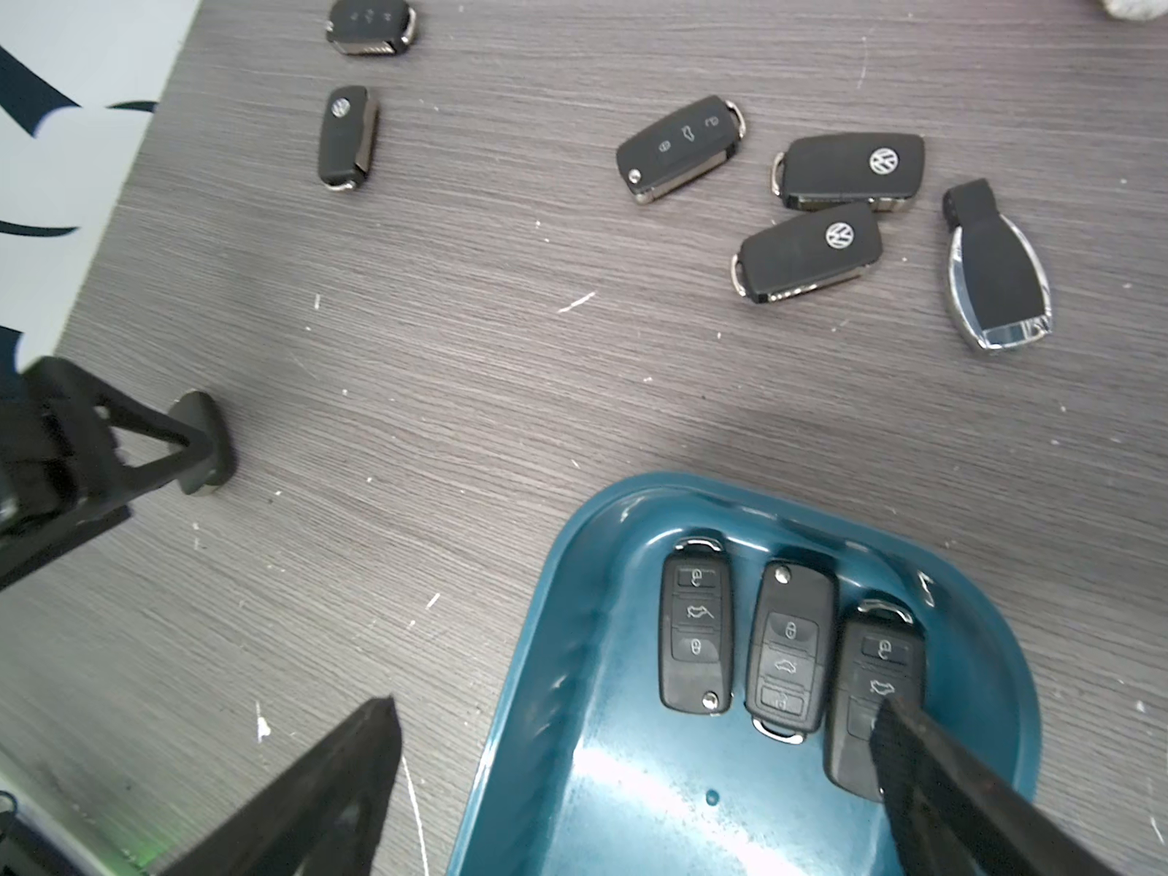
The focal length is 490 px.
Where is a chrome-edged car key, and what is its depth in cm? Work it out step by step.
Position in the image: (1000, 290)
Edge pixels: (965, 183), (1014, 347)
Size in the image = √((1014 − 965)² + (347 − 183)²) = 171 px
Actual size ≈ 7.4 cm
Distance from the camera = focal length × actual size / size in the image = 490 × 7.4 / 171 = 21.2 cm
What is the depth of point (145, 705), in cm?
31.7
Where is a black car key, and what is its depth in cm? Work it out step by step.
Position in the image: (683, 144)
Edge pixels: (622, 177), (742, 114)
Size in the image = √((742 − 622)² + (177 − 114)²) = 136 px
Actual size ≈ 6.9 cm
Distance from the camera = focal length × actual size / size in the image = 490 × 6.9 / 136 = 24.9 cm
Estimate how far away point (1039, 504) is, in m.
0.206
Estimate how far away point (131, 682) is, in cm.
32.3
